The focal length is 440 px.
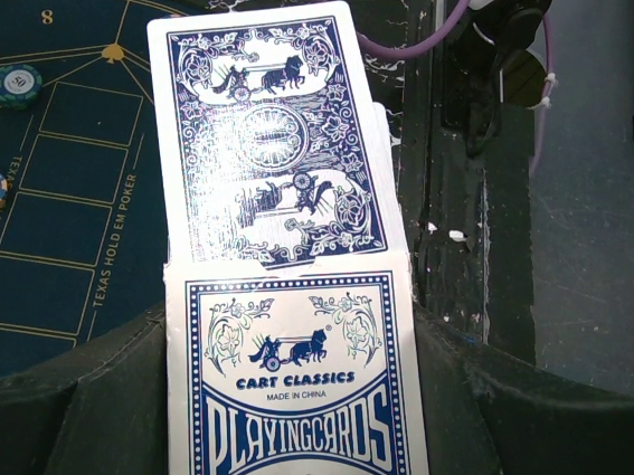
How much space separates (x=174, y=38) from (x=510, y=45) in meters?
0.43

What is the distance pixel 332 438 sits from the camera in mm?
105

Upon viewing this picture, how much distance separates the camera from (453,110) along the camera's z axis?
522mm

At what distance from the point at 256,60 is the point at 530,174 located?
0.47m

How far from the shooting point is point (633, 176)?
0.54 m

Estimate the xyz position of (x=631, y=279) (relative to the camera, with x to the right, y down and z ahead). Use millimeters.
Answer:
(352, 48, 499)

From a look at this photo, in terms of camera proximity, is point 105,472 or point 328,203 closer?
point 105,472

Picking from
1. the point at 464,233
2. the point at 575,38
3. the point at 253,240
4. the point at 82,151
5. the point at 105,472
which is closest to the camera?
the point at 105,472

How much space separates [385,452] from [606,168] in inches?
23.19

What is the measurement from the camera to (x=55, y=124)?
0.42 metres

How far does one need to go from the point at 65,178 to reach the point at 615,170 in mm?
617

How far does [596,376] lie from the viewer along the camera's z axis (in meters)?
0.46

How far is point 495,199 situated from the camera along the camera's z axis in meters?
0.50

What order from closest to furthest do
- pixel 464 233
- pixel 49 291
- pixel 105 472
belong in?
pixel 105 472
pixel 49 291
pixel 464 233

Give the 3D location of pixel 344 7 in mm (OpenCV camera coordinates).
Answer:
(9, -72, 140)

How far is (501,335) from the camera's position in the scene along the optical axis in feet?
1.47

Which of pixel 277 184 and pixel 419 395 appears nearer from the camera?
pixel 419 395

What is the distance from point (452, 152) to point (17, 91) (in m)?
0.45

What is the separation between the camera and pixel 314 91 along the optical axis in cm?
13.1

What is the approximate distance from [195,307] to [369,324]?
45 mm

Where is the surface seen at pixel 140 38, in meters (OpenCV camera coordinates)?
(-0.192, -0.216, 0.471)

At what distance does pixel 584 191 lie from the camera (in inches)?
20.61

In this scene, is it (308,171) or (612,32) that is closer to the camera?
(308,171)
